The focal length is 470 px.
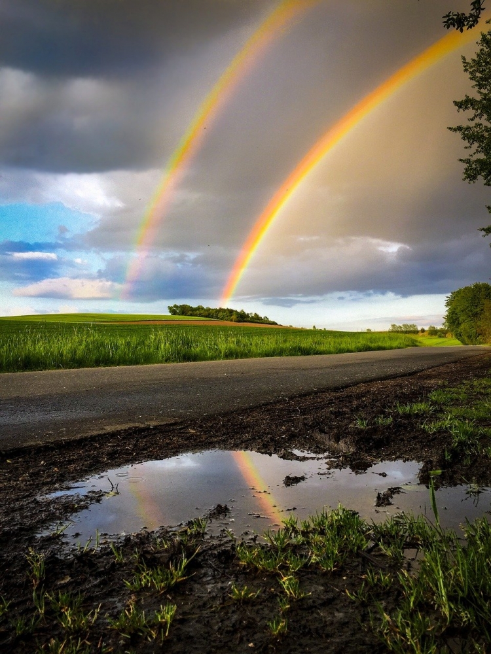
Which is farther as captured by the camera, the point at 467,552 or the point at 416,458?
the point at 416,458

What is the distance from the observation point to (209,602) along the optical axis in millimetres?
1750

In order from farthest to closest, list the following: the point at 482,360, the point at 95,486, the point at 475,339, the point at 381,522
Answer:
the point at 475,339 > the point at 482,360 > the point at 95,486 > the point at 381,522

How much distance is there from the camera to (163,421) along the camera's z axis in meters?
5.09

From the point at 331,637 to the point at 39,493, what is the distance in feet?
6.77

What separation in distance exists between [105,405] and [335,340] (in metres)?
22.4

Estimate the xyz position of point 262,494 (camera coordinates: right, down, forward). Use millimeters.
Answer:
(102, 1020, 2895)

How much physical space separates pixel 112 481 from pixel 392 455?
2.17m

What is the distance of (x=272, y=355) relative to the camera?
61.8 feet

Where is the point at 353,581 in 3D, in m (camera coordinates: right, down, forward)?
(0.43, 1.01, 1.89)

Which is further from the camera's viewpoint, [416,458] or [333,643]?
[416,458]

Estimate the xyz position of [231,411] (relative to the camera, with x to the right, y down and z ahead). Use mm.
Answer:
(-171, 1025, 5781)

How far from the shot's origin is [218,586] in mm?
1853

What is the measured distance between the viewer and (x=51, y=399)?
6.50 m

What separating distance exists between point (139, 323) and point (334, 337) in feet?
83.5

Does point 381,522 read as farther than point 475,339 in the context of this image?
No

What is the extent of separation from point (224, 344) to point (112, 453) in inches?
561

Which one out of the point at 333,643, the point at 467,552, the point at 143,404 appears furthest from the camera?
the point at 143,404

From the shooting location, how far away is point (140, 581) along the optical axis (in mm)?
1875

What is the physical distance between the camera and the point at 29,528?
238 cm

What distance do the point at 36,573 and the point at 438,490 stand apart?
2.28m

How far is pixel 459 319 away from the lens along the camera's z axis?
45844 mm

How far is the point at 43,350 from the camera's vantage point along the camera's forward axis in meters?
13.5
